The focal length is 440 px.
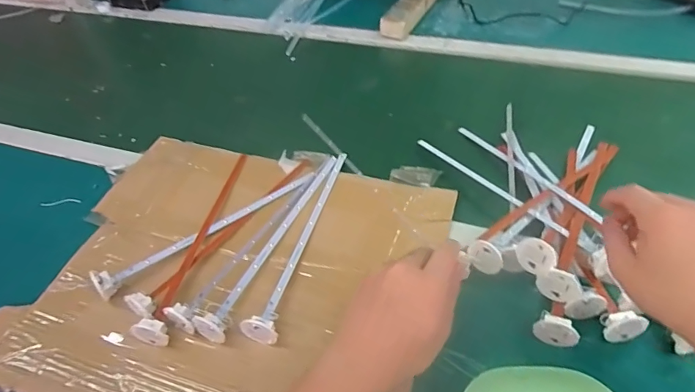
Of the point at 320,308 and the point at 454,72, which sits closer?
the point at 320,308

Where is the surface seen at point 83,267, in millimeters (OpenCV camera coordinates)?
(-326, 88, 544)

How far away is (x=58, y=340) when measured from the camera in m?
0.496

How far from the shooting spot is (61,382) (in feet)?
1.484

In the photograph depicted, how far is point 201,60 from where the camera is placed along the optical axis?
2.848 feet

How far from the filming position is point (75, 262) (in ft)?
1.784

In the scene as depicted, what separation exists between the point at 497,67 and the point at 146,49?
2.382 ft

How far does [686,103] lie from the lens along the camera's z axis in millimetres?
631

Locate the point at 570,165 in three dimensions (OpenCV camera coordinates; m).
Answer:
(0.291, -0.040, 0.578)

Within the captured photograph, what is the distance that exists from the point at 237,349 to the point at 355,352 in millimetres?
178

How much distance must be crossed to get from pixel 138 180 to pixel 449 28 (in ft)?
2.119

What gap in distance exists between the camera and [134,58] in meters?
0.923

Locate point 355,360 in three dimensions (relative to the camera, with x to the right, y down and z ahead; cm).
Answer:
(0.6, 12.8, 34.3)

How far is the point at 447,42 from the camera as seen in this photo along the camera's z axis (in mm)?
836

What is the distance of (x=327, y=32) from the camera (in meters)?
0.920

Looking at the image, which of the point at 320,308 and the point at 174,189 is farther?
the point at 174,189

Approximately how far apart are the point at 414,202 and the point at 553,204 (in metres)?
0.167

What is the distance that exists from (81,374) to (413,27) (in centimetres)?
79.8

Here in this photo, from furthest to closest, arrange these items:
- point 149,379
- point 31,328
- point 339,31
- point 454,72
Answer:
point 339,31 → point 454,72 → point 31,328 → point 149,379

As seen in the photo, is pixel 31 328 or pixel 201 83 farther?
pixel 201 83

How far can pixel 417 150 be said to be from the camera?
2.175ft

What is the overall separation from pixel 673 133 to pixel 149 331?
734mm

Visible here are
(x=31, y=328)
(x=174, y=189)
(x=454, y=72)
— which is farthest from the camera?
(x=454, y=72)
